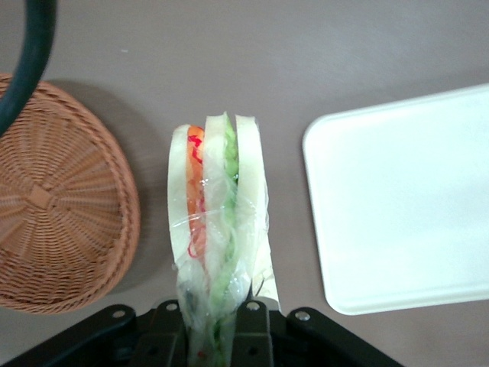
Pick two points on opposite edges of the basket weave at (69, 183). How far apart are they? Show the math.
Physical span ≈ 26.2 cm
Edges: (69, 95), (69, 310)
Span in the image = 310 - 95 = 215 px
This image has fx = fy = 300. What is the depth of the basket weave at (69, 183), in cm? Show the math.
Distance = focal length * physical span / span in the image = 300 * 26.2 / 215 = 36.6 cm
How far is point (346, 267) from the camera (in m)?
0.392
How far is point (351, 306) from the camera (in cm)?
40.2
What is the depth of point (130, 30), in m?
0.343
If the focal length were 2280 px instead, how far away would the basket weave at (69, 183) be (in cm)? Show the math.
Distance = focal length * physical span / span in the image = 2280 * 26.2 / 215 = 277.8 cm
